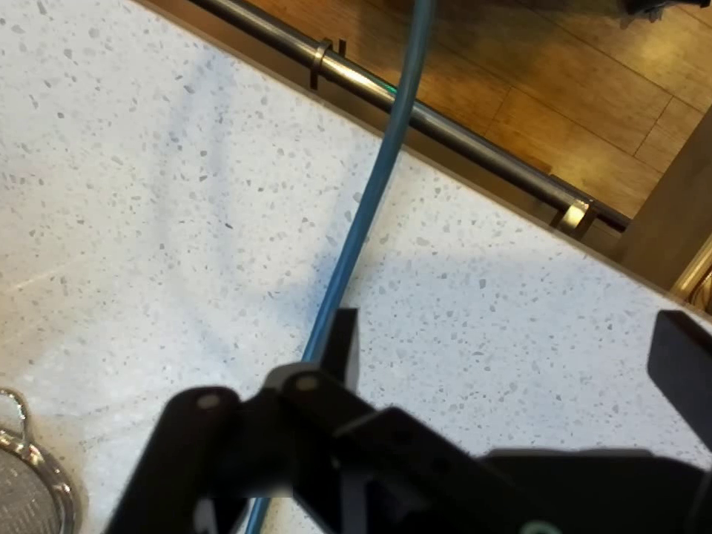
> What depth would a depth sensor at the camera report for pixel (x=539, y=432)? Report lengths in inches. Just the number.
11.4
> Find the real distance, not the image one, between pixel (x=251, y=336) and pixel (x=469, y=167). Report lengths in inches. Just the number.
6.3
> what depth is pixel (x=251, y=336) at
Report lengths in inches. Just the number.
11.5
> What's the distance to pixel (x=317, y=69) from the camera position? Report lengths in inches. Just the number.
13.7
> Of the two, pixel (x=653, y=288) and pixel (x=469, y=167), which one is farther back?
pixel (x=469, y=167)
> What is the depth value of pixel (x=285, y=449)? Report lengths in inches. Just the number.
4.5
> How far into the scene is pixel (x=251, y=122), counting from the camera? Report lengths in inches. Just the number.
10.1
